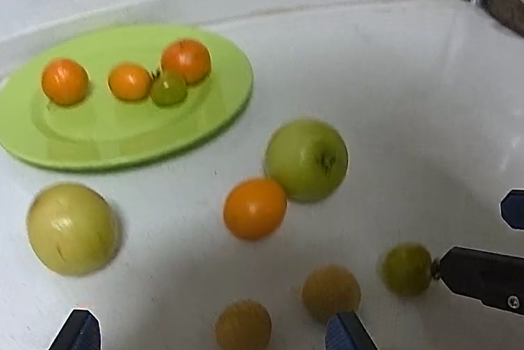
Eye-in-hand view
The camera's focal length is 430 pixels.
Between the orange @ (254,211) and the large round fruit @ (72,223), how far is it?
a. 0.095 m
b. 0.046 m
a. 0.095 m
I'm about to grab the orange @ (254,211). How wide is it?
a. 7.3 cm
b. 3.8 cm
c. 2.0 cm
b. 3.8 cm
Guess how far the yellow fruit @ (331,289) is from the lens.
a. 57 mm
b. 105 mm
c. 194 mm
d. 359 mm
c. 194 mm
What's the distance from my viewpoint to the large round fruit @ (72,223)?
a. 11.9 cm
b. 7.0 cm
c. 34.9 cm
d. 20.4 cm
d. 20.4 cm
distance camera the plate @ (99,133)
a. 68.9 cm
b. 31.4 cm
b. 31.4 cm
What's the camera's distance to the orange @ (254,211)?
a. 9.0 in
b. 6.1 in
a. 9.0 in
